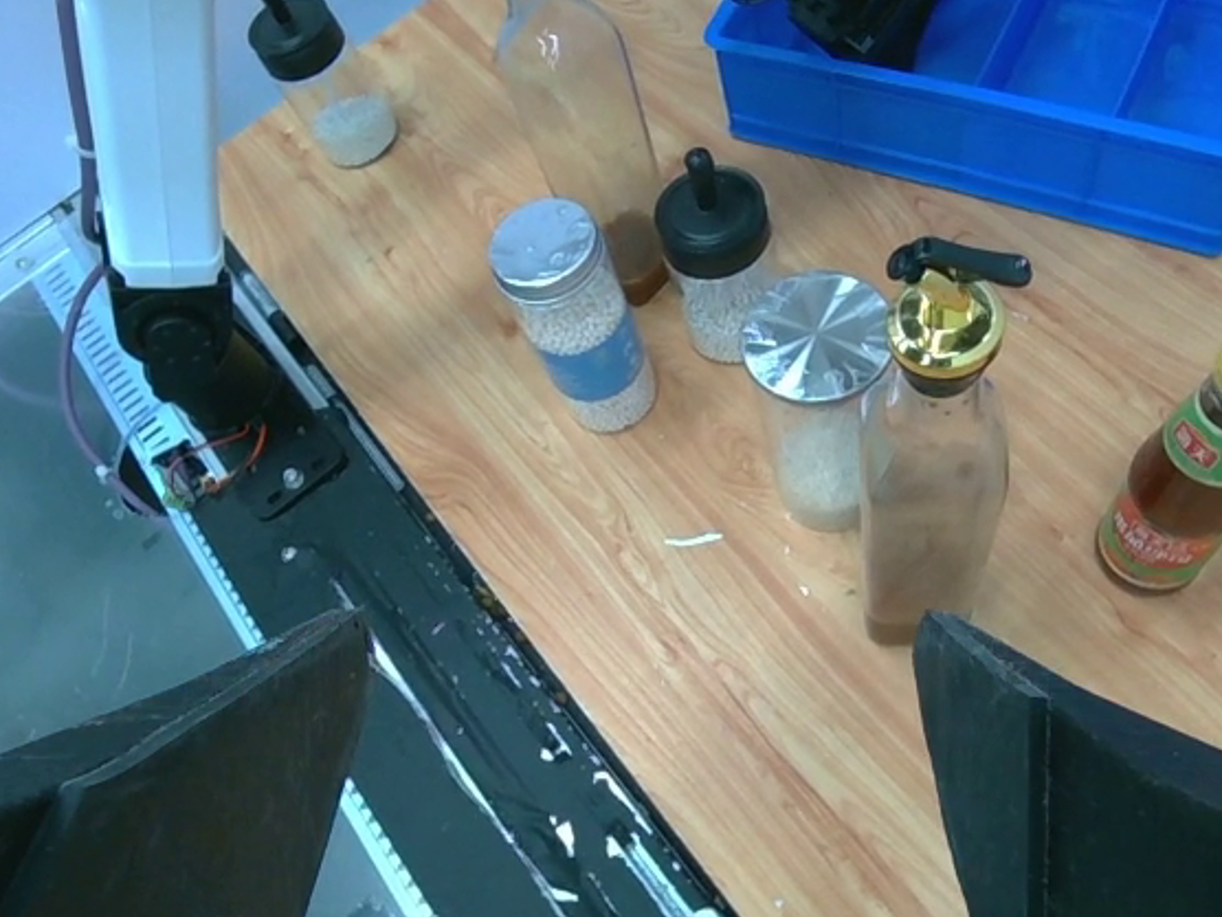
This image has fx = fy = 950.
width of the shaker at pixel [708, 212]?
A) 2.2 inches
B) 4.8 inches
Answer: A)
What is the direct line distance between the shaker at pixel [708, 212] and the blue bin at pixel [1154, 75]?
A) 45.1 inches
B) 13.2 inches
C) 83.1 inches
D) 24.4 inches
Answer: B)
